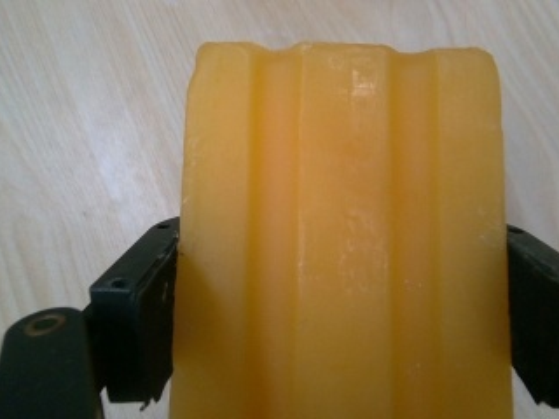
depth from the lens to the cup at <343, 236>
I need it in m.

0.076

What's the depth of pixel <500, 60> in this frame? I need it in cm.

15.3

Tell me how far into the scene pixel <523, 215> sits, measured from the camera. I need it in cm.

14.6

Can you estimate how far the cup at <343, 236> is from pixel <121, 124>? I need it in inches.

4.7

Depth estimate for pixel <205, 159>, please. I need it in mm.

80

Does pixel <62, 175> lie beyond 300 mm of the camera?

no

